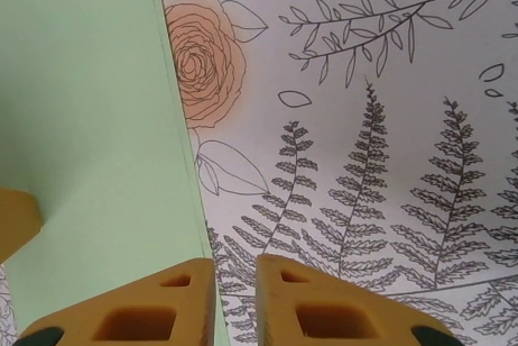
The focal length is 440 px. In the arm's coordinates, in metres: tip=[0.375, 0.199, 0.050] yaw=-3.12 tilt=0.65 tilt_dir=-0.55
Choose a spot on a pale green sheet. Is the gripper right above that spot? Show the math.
Pale green sheet: at (66, 46)
Going straight down, the gripper lands at: (302, 228)
Gap right in the picture ≈ -0.092 m
Gap up in the picture ≈ 0.052 m
Picture right, in the arm's axes = (cos(yaw), sin(yaw)) = (cos(-3.12), sin(-3.12)) = (-1.000, -0.022)
Picture up, in the arm's axes = (-sin(yaw), cos(yaw)) = (0.022, -1.000)
Move = gap right · picture right + gap up · picture up = -0.092 · (-1.000, -0.022) + 0.052 · (0.022, -1.000) = (0.093, -0.050) m
Target = tip + move = (0.375, 0.199) + (0.093, -0.050) = (0.468, 0.149) m
Distance to move = √(0.093² + (-0.050)²) = 0.106 m
Lined up (within 0.02 m)? 0.106 ≥ 0.02, so no
